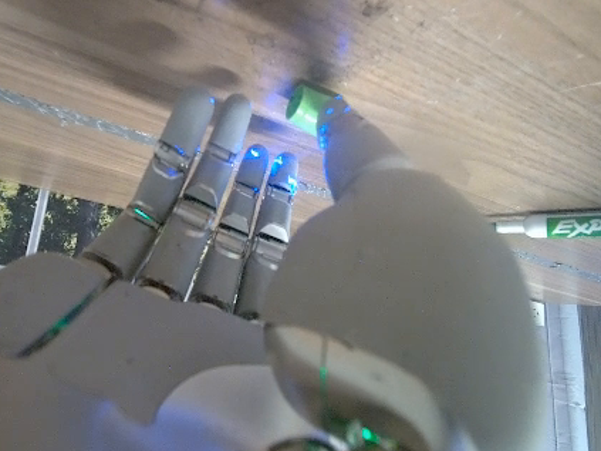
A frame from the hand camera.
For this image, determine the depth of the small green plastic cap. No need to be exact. 0.14m.
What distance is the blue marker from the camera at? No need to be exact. Not in this picture.
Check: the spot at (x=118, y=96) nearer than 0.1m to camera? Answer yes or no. No.
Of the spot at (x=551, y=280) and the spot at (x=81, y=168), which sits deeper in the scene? The spot at (x=551, y=280).
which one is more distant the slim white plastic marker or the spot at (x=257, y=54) The slim white plastic marker.
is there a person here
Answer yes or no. No.
